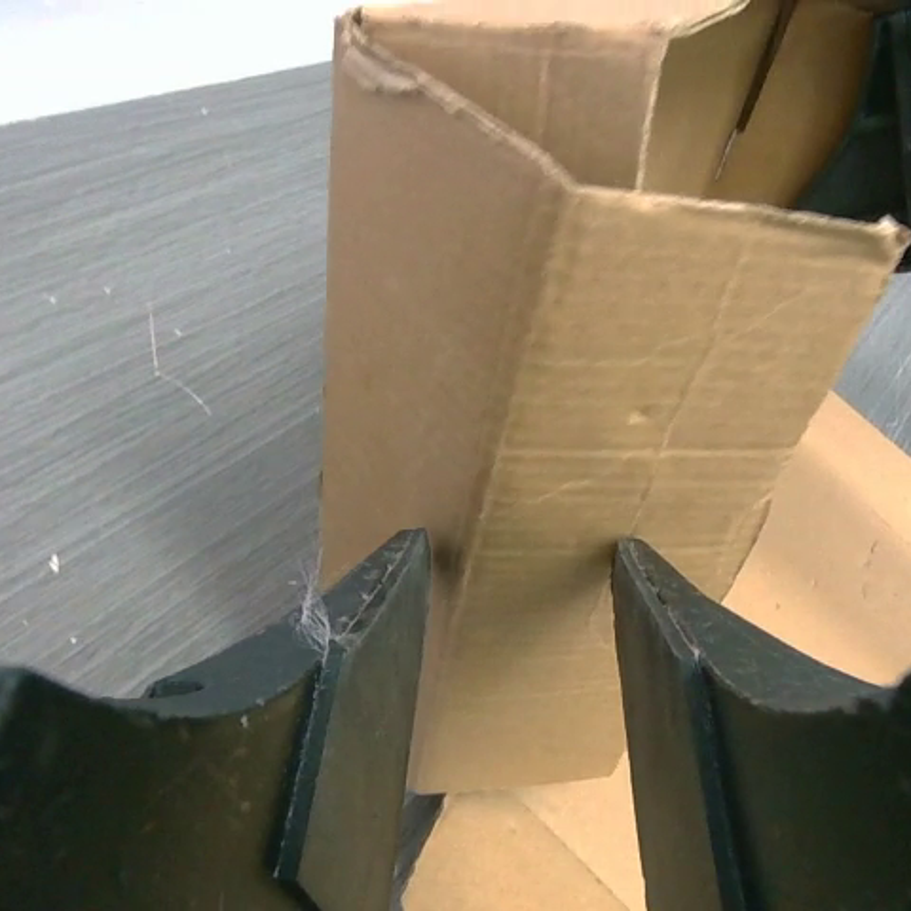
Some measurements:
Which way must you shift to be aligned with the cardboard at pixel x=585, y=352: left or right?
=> I'd say right.
